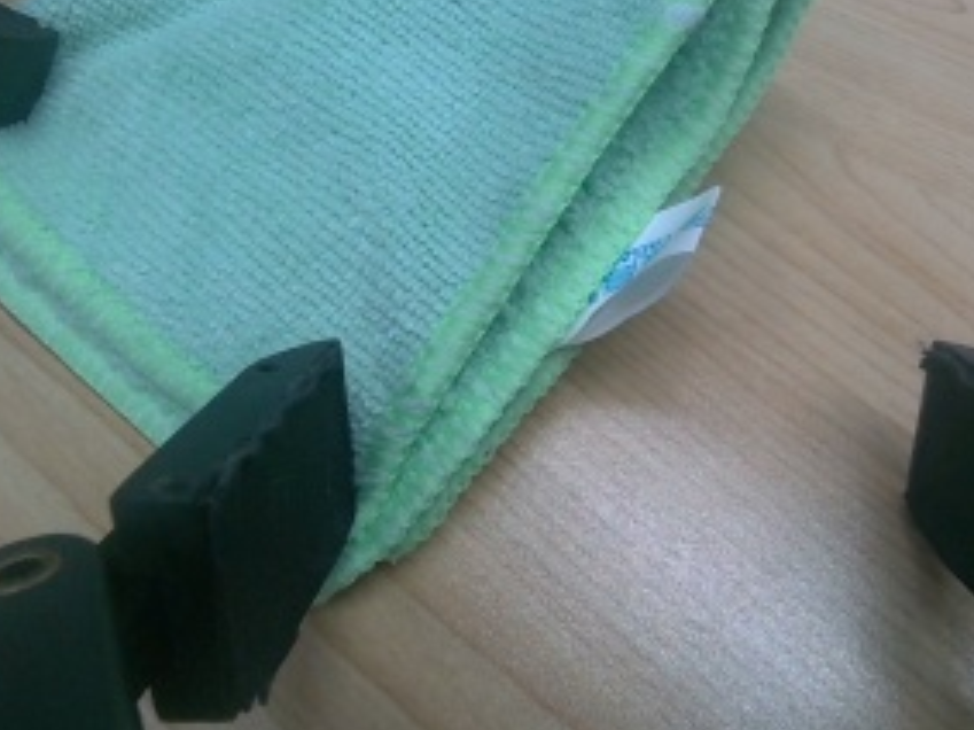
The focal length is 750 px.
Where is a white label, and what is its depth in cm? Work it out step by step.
Location: (648, 256)
Edge pixels: (591, 340), (714, 188)
Span in the image = √((714 − 591)² + (340 − 188)²) = 196 px
True span ≈ 2.4 cm
Distance = focal length × true span ÷ span in the image = 750 × 2.4 ÷ 196 = 9.2 cm
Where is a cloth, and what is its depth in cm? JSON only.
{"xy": [356, 139], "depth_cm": 10.1}
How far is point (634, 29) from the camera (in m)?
0.091
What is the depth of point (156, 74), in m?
0.122
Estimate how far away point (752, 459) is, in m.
0.105
